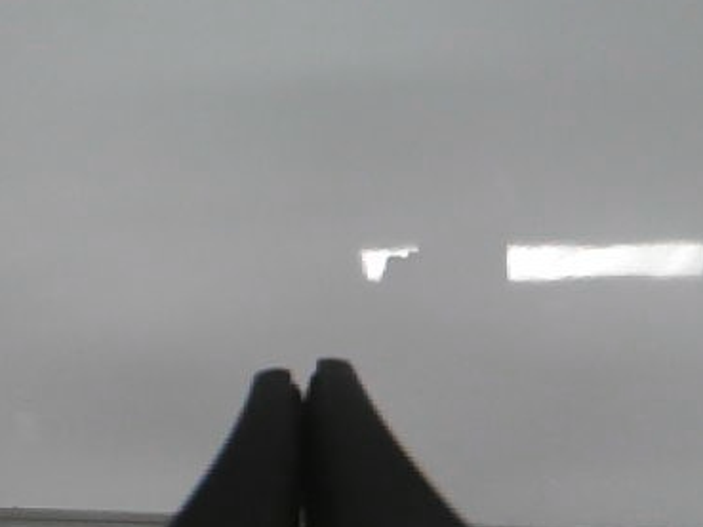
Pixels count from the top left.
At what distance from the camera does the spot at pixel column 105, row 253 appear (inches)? Approximately 10.1 inches.
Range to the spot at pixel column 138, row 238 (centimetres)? Approximately 25.4 centimetres.
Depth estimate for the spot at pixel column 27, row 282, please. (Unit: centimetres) Approximately 25.9 centimetres.
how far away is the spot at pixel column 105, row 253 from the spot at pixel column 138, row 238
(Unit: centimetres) Approximately 1.0 centimetres.
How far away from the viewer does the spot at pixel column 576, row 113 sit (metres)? Approximately 0.238 metres.
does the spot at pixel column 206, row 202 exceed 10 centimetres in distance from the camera Yes.
